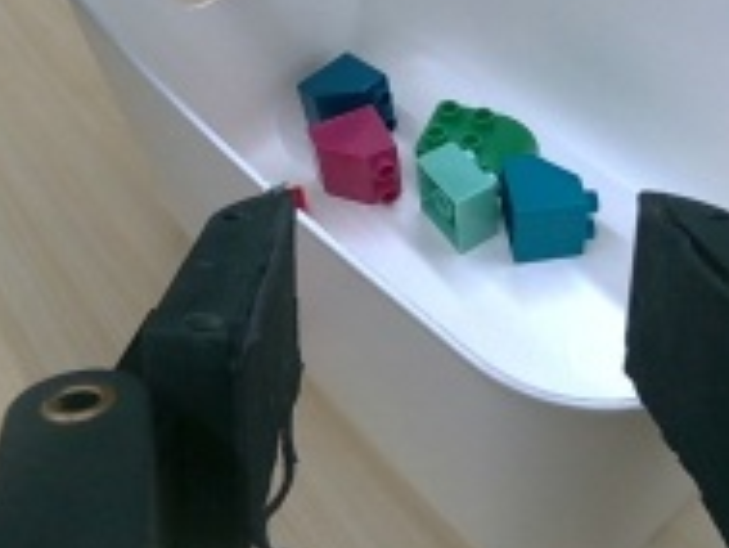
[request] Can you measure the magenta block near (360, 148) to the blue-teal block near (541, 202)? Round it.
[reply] Approx. 8 cm
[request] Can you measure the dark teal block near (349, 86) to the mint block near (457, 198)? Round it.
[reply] Approx. 8 cm
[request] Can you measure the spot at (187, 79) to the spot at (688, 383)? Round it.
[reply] Approx. 31 cm
